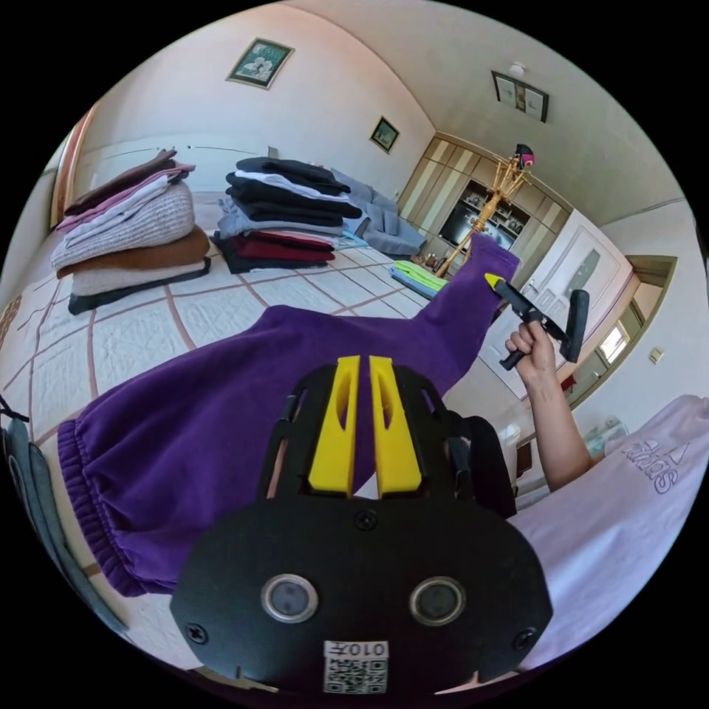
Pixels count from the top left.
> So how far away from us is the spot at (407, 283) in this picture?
From the viewpoint of this photo, the spot at (407, 283) is 1056 millimeters away.
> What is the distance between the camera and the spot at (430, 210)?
The depth of the spot at (430, 210) is 3638 millimeters.
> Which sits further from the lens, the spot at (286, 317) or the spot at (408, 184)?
Looking at the spot at (408, 184) and the spot at (286, 317), the one further back is the spot at (408, 184).
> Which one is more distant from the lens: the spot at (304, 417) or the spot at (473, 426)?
Of the spot at (304, 417) and the spot at (473, 426), the one sitting further away is the spot at (473, 426).
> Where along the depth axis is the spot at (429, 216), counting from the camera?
From the viewpoint of this photo, the spot at (429, 216) is 3725 millimeters away.
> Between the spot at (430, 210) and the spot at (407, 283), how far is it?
The distance from the spot at (407, 283) to the spot at (430, 210) is 4101 millimeters.
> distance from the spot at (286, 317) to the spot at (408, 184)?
The direct distance between the spot at (286, 317) and the spot at (408, 184) works out to 5167 millimeters.
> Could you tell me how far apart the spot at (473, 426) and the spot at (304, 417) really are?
Measured in 3D, the distance from the spot at (473, 426) to the spot at (304, 417) is 601 millimeters.
